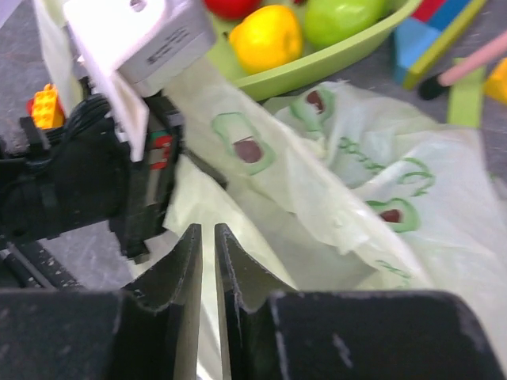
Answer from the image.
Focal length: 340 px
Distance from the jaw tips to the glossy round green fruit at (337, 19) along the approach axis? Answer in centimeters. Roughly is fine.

24

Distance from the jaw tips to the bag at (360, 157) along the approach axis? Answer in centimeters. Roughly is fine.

10

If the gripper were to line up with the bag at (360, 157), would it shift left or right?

right

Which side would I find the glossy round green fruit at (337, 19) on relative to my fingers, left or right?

right

